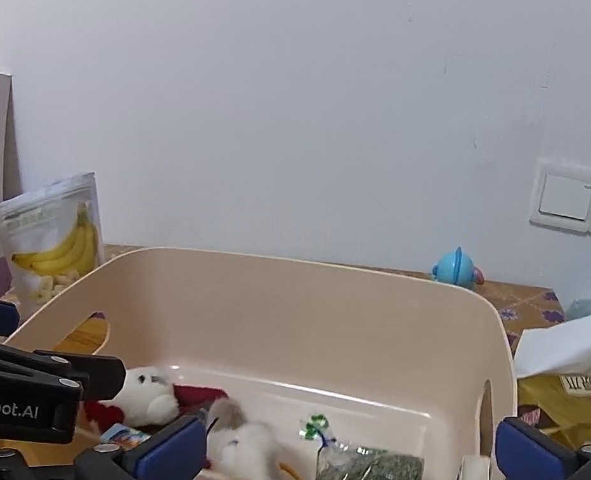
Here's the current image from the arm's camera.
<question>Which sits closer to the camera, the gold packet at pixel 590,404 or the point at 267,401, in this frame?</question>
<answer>gold packet at pixel 590,404</answer>
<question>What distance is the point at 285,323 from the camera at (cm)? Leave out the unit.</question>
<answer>37.6</answer>
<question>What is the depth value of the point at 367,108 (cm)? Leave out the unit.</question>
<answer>56.5</answer>
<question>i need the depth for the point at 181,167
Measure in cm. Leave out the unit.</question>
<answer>64.3</answer>
